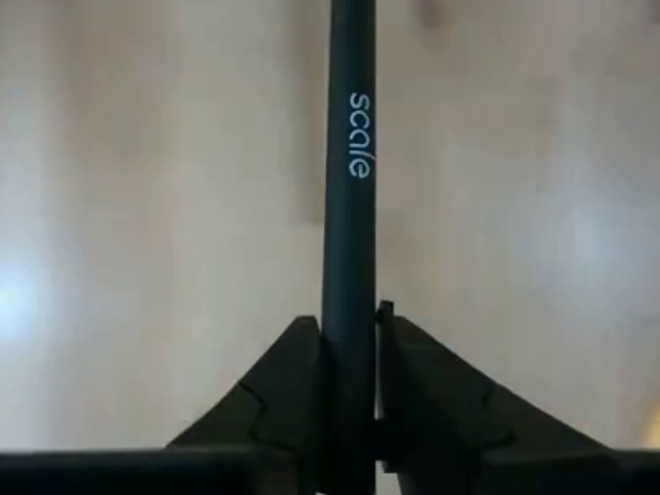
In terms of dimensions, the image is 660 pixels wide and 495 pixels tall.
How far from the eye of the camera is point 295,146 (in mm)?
182

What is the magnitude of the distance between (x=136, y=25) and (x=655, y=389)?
0.213 meters

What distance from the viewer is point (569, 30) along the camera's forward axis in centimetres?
16.4

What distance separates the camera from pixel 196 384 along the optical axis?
0.181 metres

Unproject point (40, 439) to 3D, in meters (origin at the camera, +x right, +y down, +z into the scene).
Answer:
(-0.109, 0.072, 0.195)

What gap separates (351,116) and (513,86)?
0.288 feet

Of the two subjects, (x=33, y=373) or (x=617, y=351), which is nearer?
(x=617, y=351)

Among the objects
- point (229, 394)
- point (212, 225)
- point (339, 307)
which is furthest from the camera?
point (212, 225)

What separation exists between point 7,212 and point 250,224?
108mm

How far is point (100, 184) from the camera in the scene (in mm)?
200

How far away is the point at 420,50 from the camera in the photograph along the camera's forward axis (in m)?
0.175

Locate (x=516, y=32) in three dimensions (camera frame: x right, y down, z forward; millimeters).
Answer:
(57, -66, 168)

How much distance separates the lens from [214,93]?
0.192m

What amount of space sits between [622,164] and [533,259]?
36 millimetres

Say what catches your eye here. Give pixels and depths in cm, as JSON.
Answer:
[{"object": "thin dark pen", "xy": [348, 161], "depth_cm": 9.8}]

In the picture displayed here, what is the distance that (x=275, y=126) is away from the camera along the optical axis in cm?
18.5

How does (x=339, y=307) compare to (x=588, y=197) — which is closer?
(x=339, y=307)

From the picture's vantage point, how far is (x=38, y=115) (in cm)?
21.2
